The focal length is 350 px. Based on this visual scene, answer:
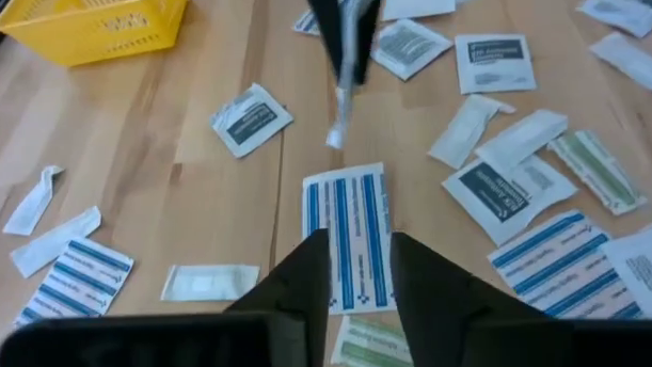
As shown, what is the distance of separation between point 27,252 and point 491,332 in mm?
310

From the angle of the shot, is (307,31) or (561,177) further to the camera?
(307,31)

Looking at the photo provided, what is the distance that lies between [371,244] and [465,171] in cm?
7.4

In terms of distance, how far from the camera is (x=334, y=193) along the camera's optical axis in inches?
8.74

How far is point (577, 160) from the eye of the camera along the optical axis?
19.8 centimetres

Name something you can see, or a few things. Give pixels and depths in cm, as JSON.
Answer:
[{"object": "striped strip", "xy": [349, 238], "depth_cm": 20.5}]

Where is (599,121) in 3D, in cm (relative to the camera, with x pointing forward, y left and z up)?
(20.9, -16.9, 3.9)

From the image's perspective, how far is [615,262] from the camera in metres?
0.169

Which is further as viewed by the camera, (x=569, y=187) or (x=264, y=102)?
(x=264, y=102)

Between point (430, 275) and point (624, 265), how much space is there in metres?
0.158

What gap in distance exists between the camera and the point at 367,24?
0.123 m

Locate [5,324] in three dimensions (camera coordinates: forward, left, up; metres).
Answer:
(0.223, 0.205, -0.091)

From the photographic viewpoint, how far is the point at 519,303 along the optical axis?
2.47 inches

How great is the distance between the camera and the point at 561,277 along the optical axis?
171mm

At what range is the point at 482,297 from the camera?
65 millimetres

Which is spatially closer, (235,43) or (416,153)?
(416,153)

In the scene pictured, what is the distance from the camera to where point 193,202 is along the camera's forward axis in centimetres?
24.1

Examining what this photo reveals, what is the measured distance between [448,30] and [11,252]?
1.212 feet
